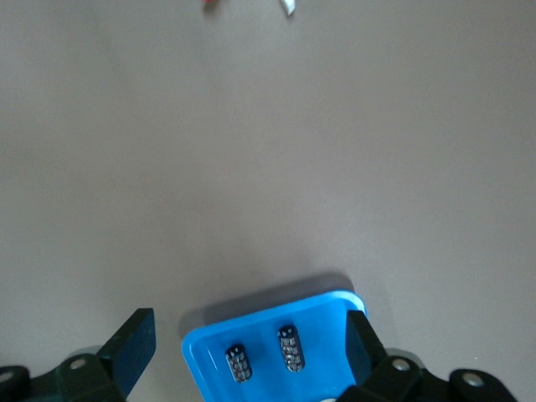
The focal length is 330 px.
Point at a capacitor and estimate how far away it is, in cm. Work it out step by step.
Location: (238, 362)
Edges: (232, 345), (244, 381)
Span in pixels = √((244 − 232)² + (381 − 345)²) = 38 px
Actual span ≈ 5.3 cm
Depth = focal length × actual span ÷ span in pixels = 330 × 5.3 ÷ 38 = 46.0 cm
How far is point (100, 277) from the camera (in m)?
0.452
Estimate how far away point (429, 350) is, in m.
0.504
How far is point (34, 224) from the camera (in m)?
0.427
